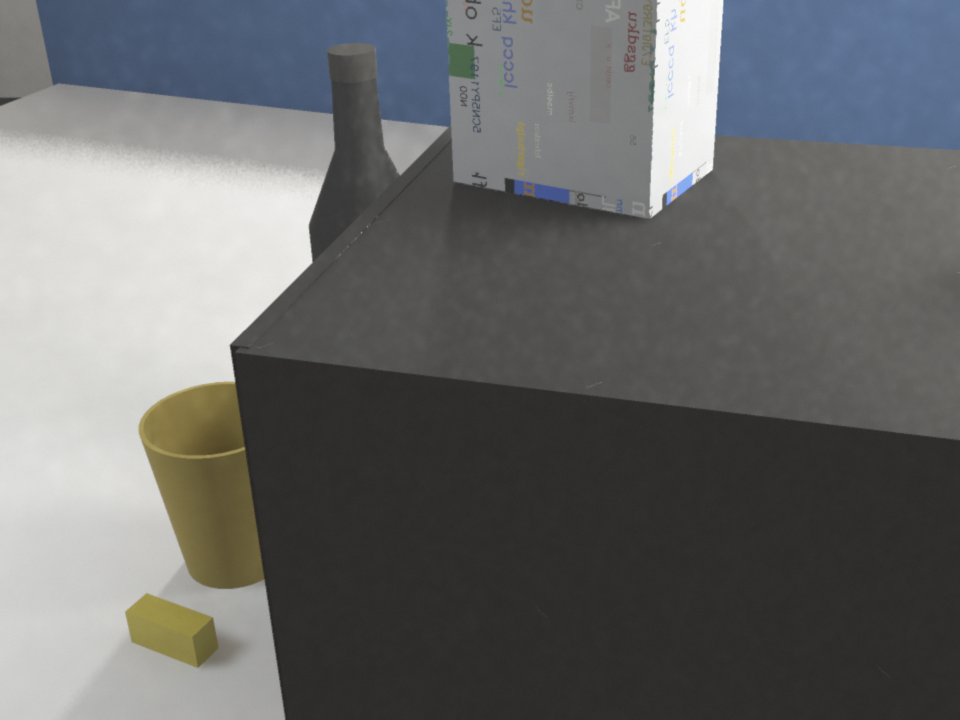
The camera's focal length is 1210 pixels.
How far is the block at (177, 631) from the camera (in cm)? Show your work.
True span ≈ 5.9 cm
Opposite edges: (125, 611), (218, 647)
Span in the image = √((218 − 125)² + (647 − 611)²) = 100 px
Distance from the camera = focal length × true span / span in the image = 1210 × 5.9 / 100 = 71.4 cm
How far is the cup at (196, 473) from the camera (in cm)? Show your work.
True span ≈ 12.7 cm
Opposite edges: (184, 389), (213, 587)
Span in the image = √((213 − 184)² + (587 − 389)²) = 200 px
Distance from the camera = focal length × true span / span in the image = 1210 × 12.7 / 200 = 76.8 cm
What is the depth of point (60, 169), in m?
1.483
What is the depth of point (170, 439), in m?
0.772
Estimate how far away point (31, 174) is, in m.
1.471
